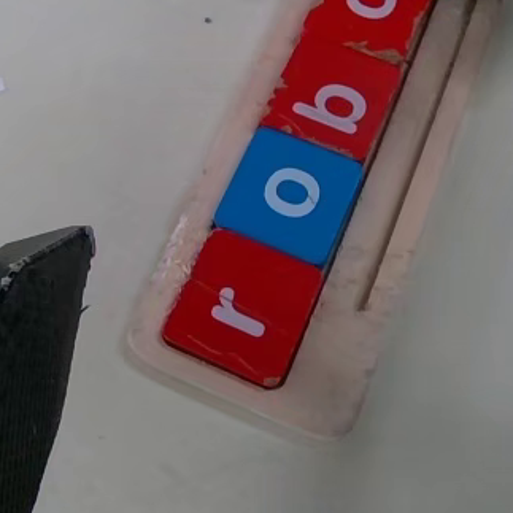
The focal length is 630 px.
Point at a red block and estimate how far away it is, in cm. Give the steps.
Location: (239, 316)
Opposite edges: (187, 281), (303, 334)
Size in pixels = √((303 − 187)² + (334 − 281)²) = 128 px
Physical size ≈ 3.2 cm
Distance from the camera = focal length × physical size ÷ size in pixels = 630 × 3.2 ÷ 128 = 15.8 cm
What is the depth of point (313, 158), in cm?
16.9
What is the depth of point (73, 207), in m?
0.179
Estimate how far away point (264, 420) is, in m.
0.152
